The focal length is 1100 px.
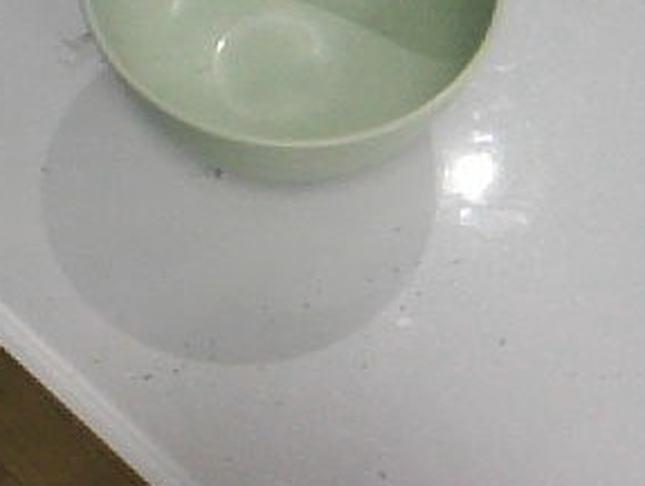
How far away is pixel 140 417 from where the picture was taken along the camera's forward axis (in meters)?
0.341

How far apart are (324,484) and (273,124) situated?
132 mm

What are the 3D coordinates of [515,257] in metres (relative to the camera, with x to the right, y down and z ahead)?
(0.065, 0.005, 0.378)

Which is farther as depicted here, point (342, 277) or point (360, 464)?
point (342, 277)

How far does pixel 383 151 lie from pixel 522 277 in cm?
6.9

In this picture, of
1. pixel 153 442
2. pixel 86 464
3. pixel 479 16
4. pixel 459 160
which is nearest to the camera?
pixel 153 442

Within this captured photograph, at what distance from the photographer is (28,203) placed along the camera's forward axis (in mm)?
376

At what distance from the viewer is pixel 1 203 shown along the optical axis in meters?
0.376

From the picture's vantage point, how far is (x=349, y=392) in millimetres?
351

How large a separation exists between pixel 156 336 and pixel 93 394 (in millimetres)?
28

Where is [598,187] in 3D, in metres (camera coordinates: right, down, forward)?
(0.097, -0.019, 0.394)

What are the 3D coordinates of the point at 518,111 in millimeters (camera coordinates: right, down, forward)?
(70, -47, 407)

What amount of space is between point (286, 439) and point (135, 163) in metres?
0.113

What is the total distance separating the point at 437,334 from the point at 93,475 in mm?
814

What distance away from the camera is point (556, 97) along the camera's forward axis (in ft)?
1.350

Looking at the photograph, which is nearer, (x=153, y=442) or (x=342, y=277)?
(x=153, y=442)

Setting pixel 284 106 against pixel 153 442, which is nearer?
pixel 153 442

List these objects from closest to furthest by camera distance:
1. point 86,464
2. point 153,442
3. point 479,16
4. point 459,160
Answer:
1. point 153,442
2. point 479,16
3. point 459,160
4. point 86,464

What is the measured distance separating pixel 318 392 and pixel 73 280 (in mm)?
89

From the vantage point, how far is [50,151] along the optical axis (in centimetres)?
38.7

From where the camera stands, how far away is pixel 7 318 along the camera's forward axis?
14.01 inches

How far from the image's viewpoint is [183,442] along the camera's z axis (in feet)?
1.111

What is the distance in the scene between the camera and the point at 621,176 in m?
0.397
